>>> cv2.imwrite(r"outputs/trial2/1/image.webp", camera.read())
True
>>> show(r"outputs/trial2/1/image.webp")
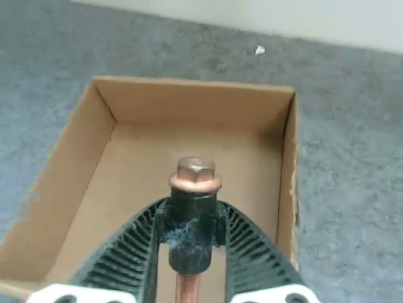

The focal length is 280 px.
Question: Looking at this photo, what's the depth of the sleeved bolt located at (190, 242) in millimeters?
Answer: 107

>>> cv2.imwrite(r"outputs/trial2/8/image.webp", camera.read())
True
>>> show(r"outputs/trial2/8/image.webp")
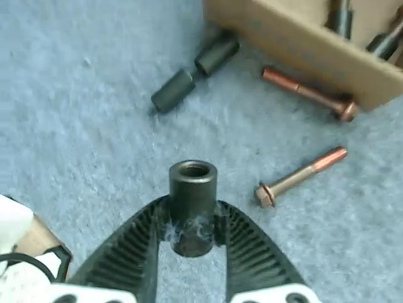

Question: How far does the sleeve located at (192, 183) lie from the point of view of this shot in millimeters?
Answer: 106

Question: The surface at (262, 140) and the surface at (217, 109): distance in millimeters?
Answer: 43

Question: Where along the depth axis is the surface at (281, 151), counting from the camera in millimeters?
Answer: 220

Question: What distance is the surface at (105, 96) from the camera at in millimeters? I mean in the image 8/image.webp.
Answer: 235

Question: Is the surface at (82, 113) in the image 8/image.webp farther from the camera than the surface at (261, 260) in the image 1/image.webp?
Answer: Yes.

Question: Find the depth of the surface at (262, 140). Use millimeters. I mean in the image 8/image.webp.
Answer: 222

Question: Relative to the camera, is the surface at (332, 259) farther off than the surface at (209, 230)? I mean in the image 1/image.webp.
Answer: Yes.

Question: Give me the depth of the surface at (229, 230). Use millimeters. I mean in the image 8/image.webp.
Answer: 105

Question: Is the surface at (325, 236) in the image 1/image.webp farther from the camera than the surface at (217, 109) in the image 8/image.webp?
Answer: No.

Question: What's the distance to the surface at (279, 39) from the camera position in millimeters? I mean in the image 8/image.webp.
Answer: 199

